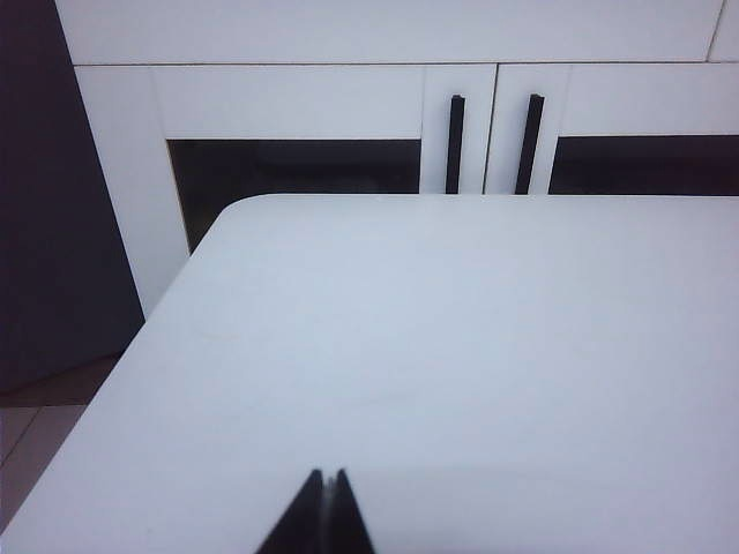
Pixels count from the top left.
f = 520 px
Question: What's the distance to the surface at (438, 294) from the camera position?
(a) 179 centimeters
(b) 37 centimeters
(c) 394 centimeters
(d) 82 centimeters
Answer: b

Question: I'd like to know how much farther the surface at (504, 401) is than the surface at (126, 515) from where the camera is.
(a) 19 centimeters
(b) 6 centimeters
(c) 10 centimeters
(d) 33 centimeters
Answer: b

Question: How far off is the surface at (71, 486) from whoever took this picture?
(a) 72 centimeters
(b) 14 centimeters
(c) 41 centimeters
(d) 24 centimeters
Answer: d

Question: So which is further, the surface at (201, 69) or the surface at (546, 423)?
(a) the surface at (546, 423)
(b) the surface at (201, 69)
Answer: b

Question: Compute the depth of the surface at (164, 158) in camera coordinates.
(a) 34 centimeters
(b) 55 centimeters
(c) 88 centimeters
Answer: b

